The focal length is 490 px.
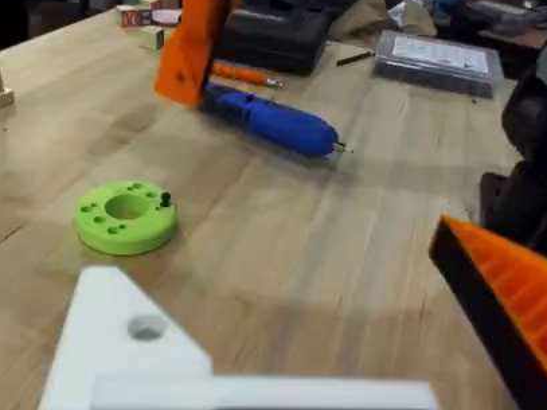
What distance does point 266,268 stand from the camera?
41.7cm

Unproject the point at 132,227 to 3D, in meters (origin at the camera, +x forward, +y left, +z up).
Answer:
(0.403, 0.120, -0.019)

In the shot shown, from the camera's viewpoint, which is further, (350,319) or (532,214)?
(532,214)

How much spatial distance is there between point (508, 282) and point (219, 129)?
0.45 meters

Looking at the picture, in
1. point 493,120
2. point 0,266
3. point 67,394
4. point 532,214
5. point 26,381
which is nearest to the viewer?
point 67,394

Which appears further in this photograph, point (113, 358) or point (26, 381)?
point (26, 381)

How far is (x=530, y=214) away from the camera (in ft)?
1.48

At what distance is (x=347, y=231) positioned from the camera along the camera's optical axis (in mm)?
476

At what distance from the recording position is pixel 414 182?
0.57 m

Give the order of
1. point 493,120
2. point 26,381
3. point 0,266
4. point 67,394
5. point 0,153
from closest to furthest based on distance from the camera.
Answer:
point 67,394 → point 26,381 → point 0,266 → point 0,153 → point 493,120

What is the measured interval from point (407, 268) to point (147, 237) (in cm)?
22.9

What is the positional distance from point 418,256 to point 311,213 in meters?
0.10

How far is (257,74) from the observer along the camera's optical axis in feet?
2.48

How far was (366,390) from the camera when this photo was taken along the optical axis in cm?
11.1

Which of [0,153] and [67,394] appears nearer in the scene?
[67,394]

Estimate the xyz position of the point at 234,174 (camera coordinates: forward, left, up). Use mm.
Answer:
(530, 43, 34)

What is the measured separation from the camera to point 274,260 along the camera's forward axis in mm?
427

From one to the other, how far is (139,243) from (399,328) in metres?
0.22

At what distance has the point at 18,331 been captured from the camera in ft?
1.05

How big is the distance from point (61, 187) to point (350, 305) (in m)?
0.29

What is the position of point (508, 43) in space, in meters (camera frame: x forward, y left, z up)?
(1.593, -0.705, 0.490)

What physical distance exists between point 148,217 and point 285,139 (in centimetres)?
21.8

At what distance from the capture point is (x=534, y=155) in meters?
0.41
